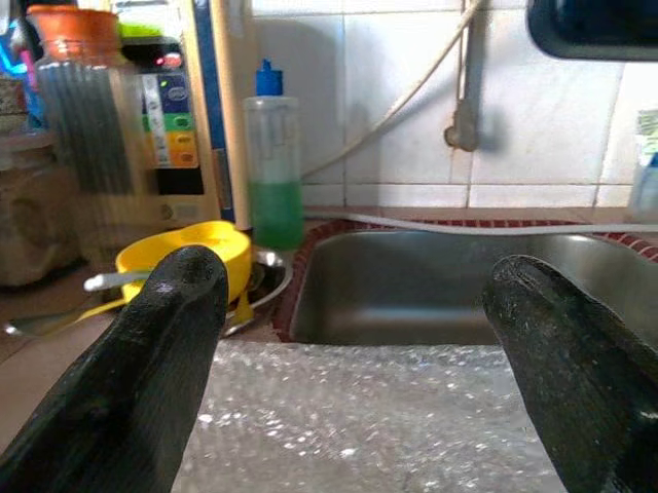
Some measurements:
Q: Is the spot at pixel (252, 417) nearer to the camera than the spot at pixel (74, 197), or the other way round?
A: the spot at pixel (252, 417)
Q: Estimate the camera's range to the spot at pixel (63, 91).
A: 0.384 m
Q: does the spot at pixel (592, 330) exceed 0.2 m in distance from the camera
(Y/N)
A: N
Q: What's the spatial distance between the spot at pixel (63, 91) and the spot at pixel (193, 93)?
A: 0.121 m
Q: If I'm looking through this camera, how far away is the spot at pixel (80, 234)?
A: 0.439 m
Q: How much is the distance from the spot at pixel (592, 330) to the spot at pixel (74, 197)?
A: 0.478 m
